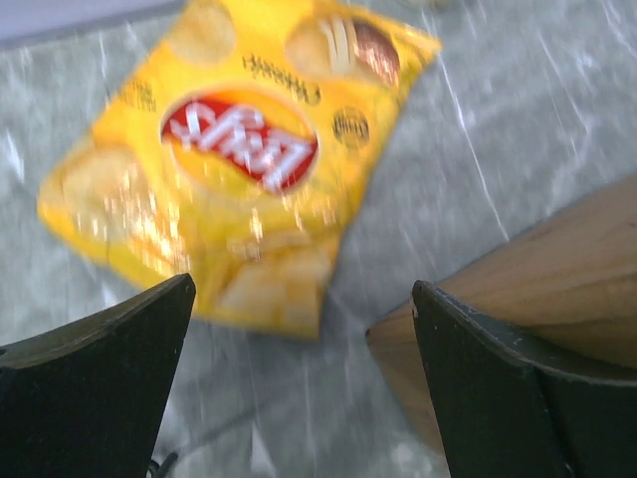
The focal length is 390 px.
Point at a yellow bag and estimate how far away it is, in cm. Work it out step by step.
Pixel: (239, 170)
Edges: (116, 93), (362, 197)
Size in pixels = √((362 − 116)² + (197 − 93)²) = 267 px
Real size ≈ 15.3 cm
Depth = focal length × real size ÷ size in pixels = 390 × 15.3 ÷ 267 = 22.3 cm
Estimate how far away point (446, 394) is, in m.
0.111
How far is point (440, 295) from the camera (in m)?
0.123
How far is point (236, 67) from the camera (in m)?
0.241
